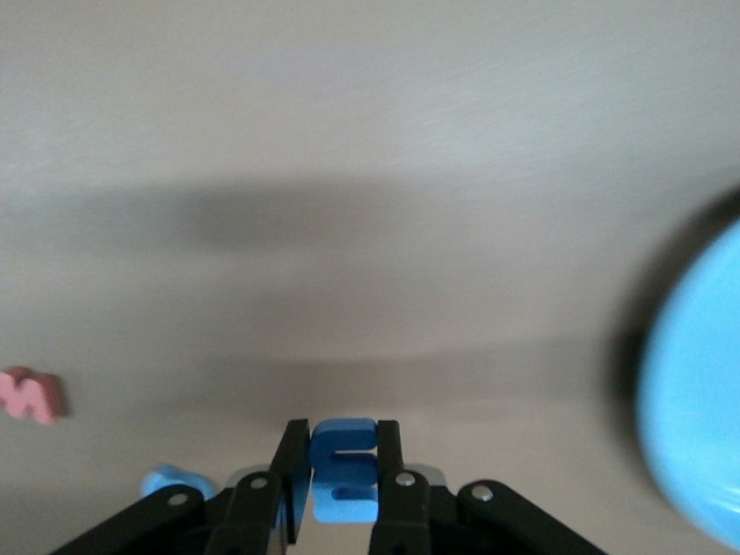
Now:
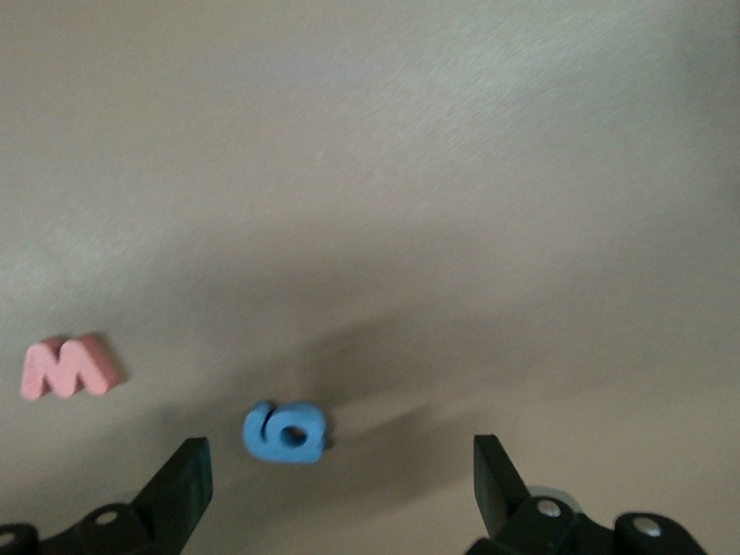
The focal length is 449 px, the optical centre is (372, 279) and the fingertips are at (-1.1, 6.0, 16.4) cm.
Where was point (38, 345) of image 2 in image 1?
[4, 373]
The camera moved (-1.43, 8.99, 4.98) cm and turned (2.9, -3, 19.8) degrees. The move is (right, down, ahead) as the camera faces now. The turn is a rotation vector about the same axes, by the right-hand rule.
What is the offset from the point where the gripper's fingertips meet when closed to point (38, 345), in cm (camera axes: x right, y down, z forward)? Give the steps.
In image 1: (4, 373)
Lens distortion: small
Without the rotation = (4, 373) rotated by (-2.9, 3, -19.8) degrees = (90, 506)
Disparity in y = 506 − 345 = 161 px
Pixels from centre = 506 − 279 = 227 px
Depth = (focal length × move down − pixels from centre × move ahead) / disparity = (449 × 8.99 − 227 × 4.98) / 161 = (4036.51 − 1130.46) / 161 = 2906.05 / 161 = 18.1 cm
Right of the camera = (x − centre x) × depth / focal length = (38 − 372) × 18.1 / 449 = -13.5 cm
Down from the camera = (y − centre y) × depth / focal length = (345 − 279) × 18.1 / 449 = 2.7 cm
From the fingertips = (right, down, depth) − fingertips = (-13.5, 2.7, 18.1) − (-1.1, 6.0, 16.4) = (-12.4, -3.3, 1.7) cm
If I closed now, would that point be between the fingertips? no
